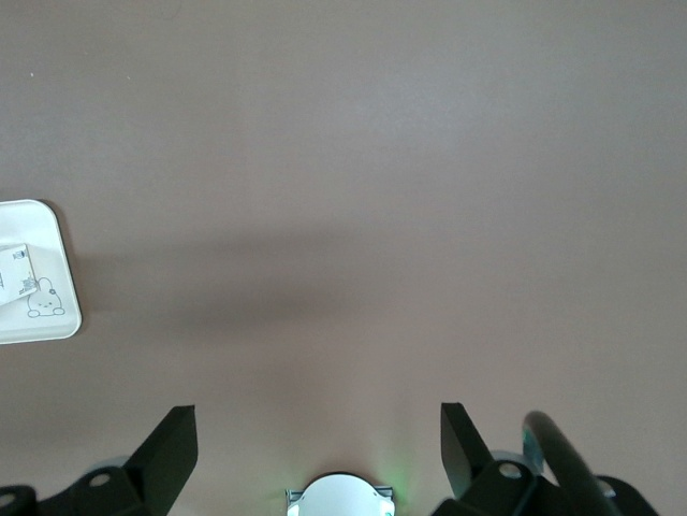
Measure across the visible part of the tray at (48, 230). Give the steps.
Real size ≈ 22.2 cm
Edges: (40, 202), (40, 340)
Size in pixels = 340 - 202 = 138 px
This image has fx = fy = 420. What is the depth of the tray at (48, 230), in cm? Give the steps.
Distance from the camera = focal length * real size / size in pixels = 420 * 22.2 / 138 = 67.6 cm
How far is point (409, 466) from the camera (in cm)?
70.9
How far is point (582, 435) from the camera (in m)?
0.690
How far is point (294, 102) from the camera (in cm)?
57.6
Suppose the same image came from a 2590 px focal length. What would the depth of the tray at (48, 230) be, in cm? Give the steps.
Distance from the camera = focal length * real size / size in pixels = 2590 * 22.2 / 138 = 416.7 cm
